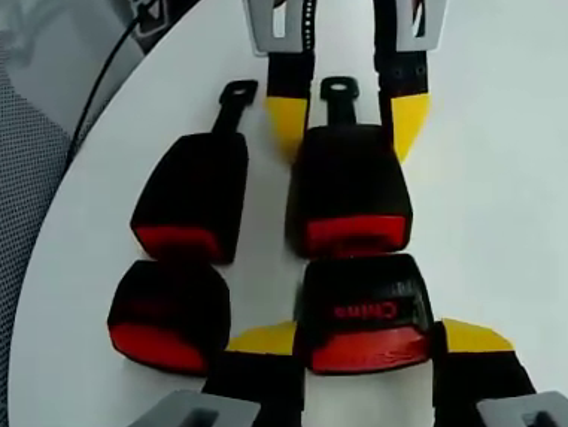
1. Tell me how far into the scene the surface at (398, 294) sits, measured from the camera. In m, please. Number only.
0.108
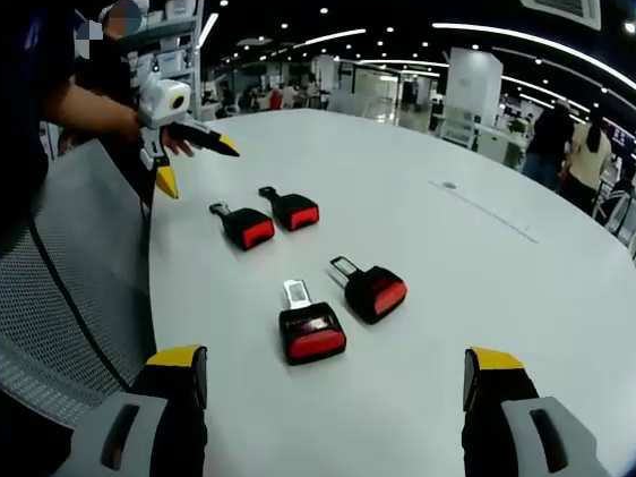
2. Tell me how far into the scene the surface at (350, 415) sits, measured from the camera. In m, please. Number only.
0.146
